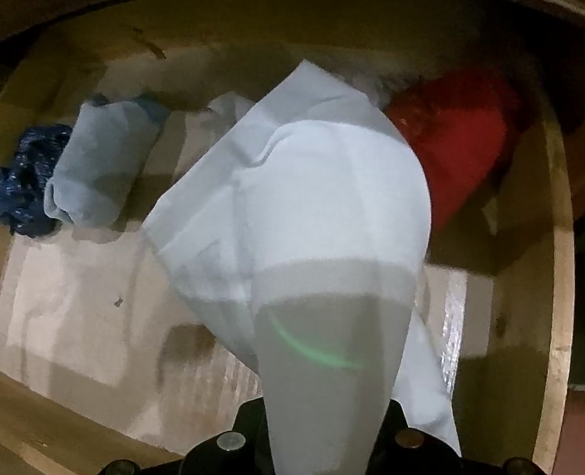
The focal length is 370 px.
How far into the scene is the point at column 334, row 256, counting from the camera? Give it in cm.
Maybe 8.6 cm.
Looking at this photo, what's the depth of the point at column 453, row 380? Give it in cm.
Around 15.6 cm.
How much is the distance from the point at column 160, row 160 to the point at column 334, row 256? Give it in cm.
About 17.9 cm, straight-line.
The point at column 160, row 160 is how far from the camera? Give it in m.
Its depth is about 0.227 m.
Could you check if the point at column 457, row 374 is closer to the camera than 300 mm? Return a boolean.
true
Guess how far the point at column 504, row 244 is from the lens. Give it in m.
The camera is 0.165 m from the point at column 504, row 244.
